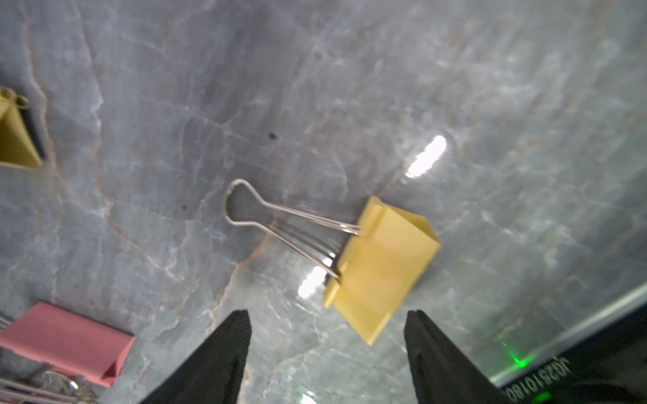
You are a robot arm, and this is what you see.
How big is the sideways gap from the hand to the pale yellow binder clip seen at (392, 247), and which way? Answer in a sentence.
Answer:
Lining my fingers up with the pale yellow binder clip seen at (392, 247) takes a sideways move of 25 mm right.
